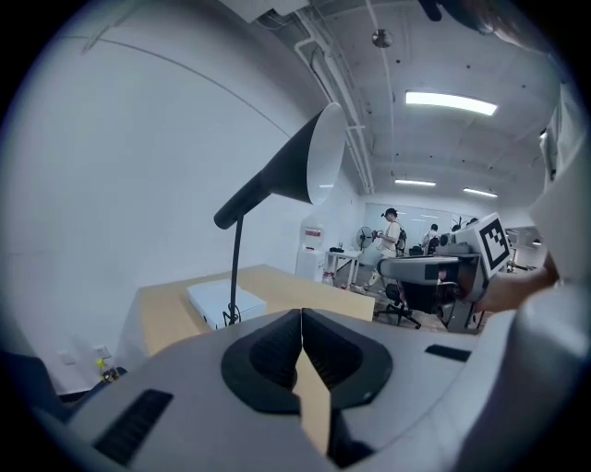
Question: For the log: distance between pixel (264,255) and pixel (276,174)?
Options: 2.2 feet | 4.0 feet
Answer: 4.0 feet

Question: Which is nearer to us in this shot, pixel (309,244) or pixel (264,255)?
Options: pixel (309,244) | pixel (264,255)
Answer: pixel (264,255)

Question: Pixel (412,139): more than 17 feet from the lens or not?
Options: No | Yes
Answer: No

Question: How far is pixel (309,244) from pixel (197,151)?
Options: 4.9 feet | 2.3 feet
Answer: 4.9 feet

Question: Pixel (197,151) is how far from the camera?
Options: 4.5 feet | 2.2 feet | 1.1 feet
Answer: 2.2 feet

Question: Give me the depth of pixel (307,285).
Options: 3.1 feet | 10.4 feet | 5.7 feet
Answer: 3.1 feet

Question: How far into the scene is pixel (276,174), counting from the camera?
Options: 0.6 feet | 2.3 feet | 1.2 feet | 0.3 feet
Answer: 0.6 feet

